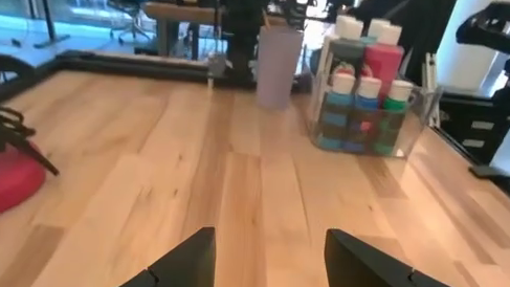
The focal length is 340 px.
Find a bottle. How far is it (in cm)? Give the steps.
Pixel: (382, 52)
Edge pixels: (365, 54), (400, 64)
Size in the image = √((400 − 365)² + (64 − 54)²) = 36 px
True size ≈ 4.8 cm
Depth = focal length × true size ÷ size in the image = 340 × 4.8 ÷ 36 = 45.3 cm
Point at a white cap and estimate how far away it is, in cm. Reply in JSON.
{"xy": [371, 84], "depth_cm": 44.4}
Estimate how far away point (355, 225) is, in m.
0.350
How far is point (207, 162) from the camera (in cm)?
43.0
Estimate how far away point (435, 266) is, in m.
0.308
